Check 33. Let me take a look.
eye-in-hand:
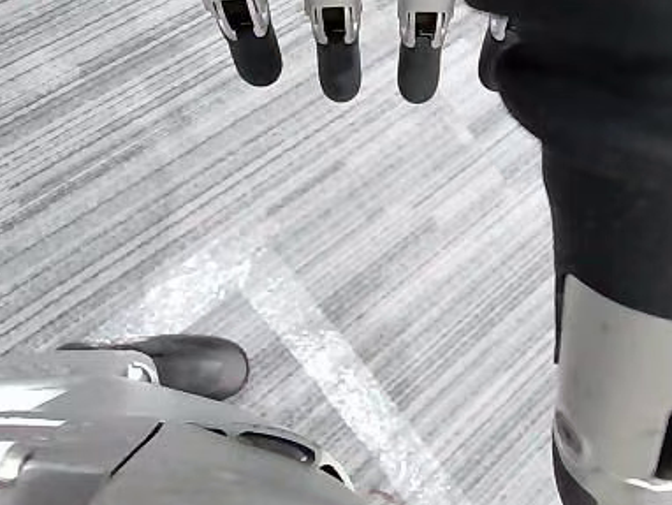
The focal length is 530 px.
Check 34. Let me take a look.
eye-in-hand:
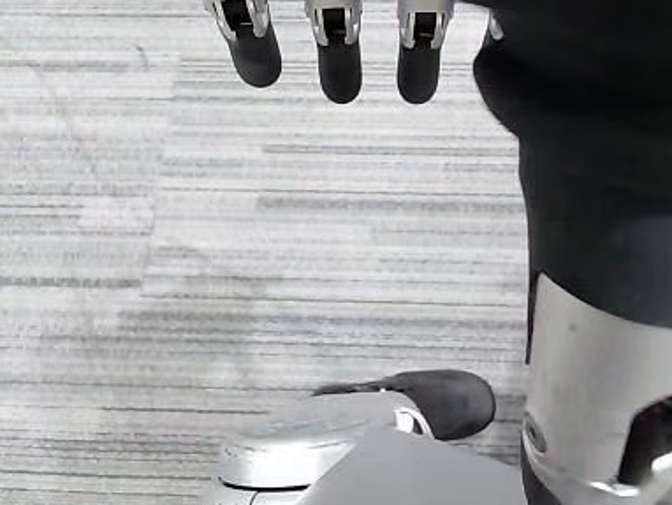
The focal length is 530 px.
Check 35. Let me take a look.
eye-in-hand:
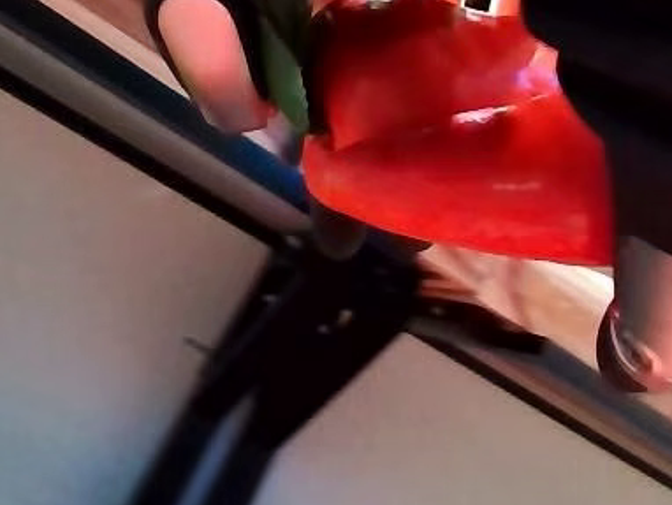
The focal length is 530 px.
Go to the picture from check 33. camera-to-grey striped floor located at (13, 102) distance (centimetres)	55
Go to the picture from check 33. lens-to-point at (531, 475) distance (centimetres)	61
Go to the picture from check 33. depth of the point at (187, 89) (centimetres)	58
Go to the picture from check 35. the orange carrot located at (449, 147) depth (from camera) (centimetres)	10
